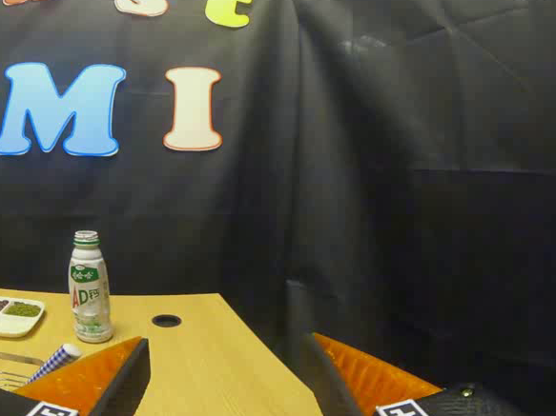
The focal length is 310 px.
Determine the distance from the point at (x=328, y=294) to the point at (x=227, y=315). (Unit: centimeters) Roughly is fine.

Roughly 37 cm.

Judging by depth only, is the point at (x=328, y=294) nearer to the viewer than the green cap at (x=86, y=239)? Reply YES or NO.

NO

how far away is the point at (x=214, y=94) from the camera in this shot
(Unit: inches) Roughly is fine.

Approximately 36 in.

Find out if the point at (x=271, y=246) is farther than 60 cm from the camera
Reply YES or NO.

YES

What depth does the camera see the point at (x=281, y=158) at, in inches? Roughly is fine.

40 in.

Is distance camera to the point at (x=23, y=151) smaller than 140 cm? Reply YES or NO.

YES

